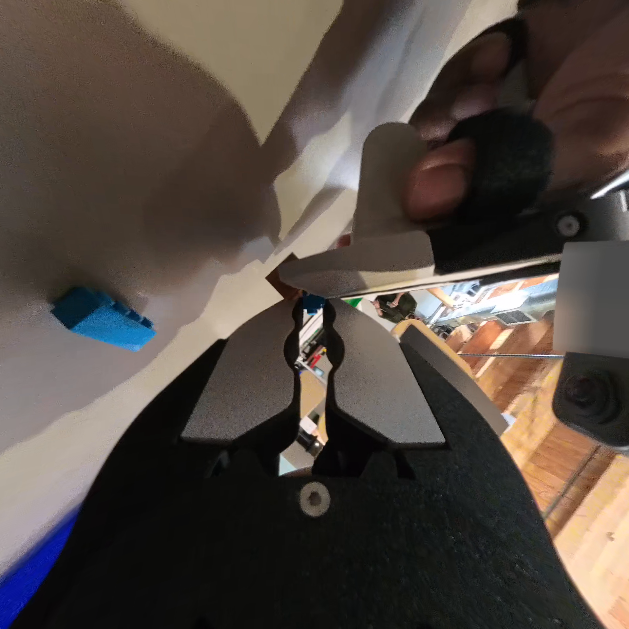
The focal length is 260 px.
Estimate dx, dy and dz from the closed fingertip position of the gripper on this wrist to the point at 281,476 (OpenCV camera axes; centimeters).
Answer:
(-0.6, 4.1, -9.1)

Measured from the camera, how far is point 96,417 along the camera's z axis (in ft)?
0.406

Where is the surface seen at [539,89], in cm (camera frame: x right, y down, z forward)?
(8.9, -8.9, 10.4)

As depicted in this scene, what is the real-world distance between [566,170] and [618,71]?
32 millimetres

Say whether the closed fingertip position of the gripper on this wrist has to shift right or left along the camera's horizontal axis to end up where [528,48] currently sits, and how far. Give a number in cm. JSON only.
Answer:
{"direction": "right", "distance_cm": 8.6}

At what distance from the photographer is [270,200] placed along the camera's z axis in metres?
0.117

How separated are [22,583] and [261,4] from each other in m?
0.323

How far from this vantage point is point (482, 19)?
171 millimetres

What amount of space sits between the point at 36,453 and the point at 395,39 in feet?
0.735

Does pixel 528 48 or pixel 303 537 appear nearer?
pixel 303 537

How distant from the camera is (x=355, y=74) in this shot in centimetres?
10.5

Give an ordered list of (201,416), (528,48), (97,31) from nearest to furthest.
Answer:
(97,31) < (201,416) < (528,48)

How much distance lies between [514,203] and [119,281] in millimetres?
123

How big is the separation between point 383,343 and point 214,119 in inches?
3.35

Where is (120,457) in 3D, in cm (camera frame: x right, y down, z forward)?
(-4.4, 3.2, 5.9)

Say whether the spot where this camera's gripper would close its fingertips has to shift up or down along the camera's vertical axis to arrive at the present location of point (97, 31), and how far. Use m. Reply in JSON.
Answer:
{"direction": "up", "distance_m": 0.038}

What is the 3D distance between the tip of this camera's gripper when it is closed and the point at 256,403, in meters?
0.080

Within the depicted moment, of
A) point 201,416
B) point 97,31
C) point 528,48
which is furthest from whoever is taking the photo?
point 528,48

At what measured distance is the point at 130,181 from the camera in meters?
0.064

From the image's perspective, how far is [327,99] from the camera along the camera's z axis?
10.2cm

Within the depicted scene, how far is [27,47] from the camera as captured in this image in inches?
1.54

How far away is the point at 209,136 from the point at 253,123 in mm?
17

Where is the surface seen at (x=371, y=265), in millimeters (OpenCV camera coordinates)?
(19, -17, 89)

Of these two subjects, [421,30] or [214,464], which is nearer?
[214,464]

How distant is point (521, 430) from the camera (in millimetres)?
3067

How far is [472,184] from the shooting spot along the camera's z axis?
3.13 inches

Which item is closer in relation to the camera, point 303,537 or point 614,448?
point 303,537
